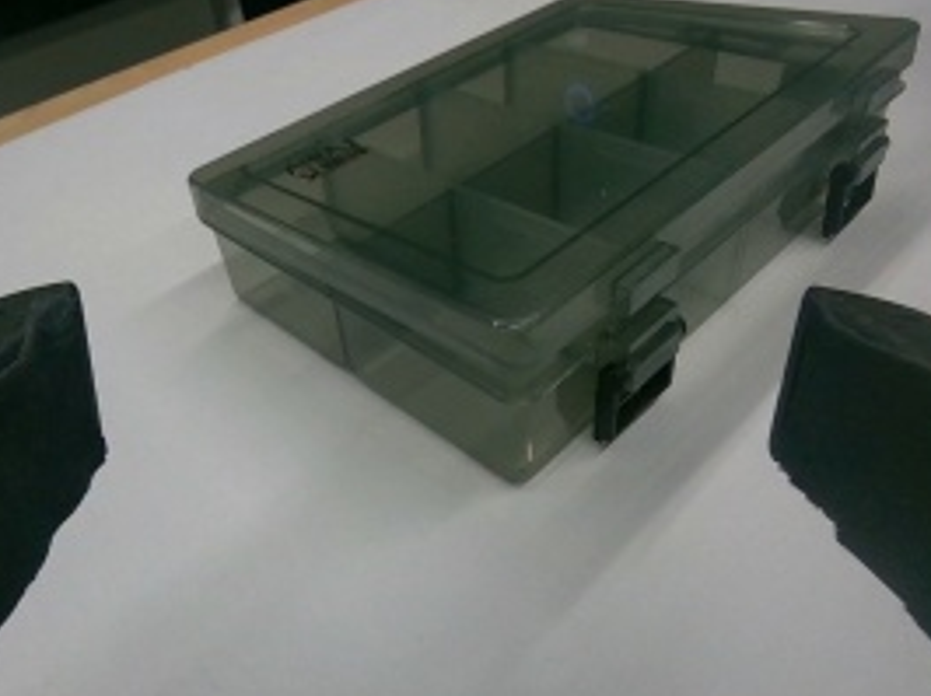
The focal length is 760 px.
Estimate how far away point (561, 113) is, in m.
0.294
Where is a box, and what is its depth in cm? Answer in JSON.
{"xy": [491, 229], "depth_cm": 20.9}
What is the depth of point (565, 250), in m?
0.172
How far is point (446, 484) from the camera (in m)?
0.189
